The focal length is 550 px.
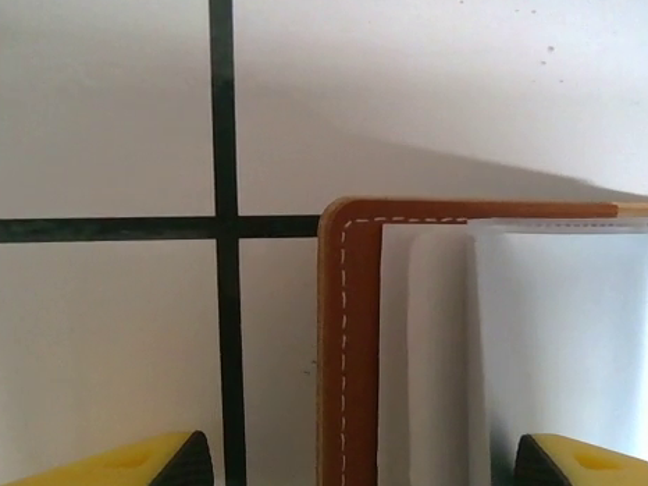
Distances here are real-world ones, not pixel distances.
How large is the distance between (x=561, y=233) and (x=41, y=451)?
0.106 m

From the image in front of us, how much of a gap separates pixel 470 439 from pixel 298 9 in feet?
0.287

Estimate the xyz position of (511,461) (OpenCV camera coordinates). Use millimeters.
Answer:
(37, 44, 107)

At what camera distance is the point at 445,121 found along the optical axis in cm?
9.9

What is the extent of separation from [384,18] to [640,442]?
0.100 meters

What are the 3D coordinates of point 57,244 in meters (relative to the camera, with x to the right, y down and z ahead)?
(-0.045, 0.000, 0.095)

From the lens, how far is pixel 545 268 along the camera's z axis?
0.110 meters

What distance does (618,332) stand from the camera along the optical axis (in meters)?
0.112

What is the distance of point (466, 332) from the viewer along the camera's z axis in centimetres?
11.0

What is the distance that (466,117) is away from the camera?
9.9cm

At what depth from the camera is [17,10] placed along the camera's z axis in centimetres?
9.2

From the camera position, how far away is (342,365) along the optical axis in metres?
0.103

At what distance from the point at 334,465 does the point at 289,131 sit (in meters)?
0.063

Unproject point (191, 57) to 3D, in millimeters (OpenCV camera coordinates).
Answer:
(-22, -31, 95)

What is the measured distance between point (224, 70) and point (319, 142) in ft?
0.066

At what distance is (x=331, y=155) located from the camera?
0.098 metres

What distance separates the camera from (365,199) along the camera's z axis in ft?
0.322

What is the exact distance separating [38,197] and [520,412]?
0.099 meters
